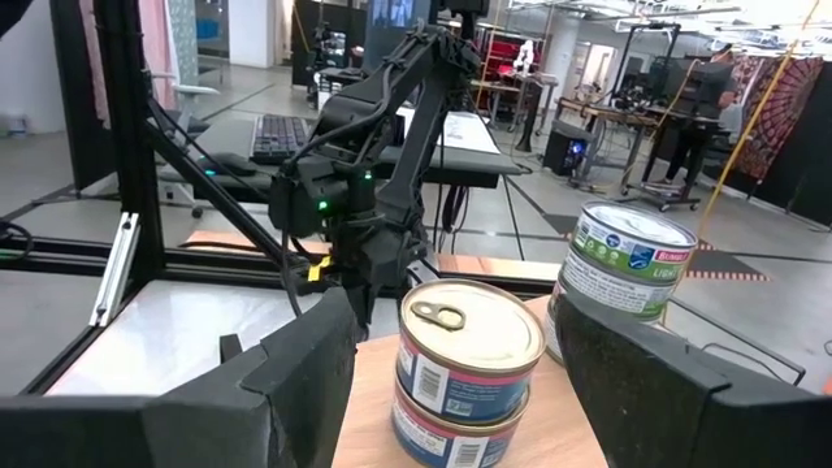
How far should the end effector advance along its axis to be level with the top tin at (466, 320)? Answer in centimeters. ~11.6 centimeters
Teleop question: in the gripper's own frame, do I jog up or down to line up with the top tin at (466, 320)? Down
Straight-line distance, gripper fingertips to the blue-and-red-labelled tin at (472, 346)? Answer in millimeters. ~124 millimeters
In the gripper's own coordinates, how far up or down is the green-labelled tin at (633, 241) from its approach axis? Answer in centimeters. Down by 5.3 centimeters
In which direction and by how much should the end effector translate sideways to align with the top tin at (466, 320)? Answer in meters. Right by 0.014 meters
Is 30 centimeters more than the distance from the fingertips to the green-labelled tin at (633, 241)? Yes
